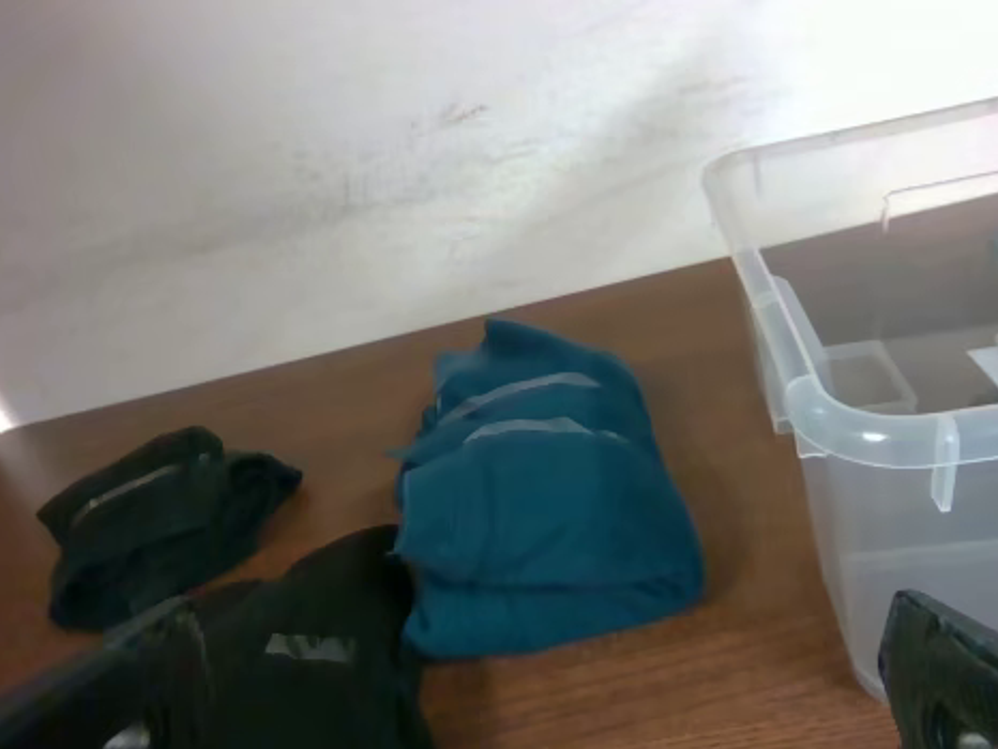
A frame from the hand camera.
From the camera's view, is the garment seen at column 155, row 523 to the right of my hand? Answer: No.
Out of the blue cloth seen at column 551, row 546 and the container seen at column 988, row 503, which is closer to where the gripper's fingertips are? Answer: The container.
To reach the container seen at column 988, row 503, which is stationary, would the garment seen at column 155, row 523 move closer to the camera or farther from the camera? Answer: Closer.
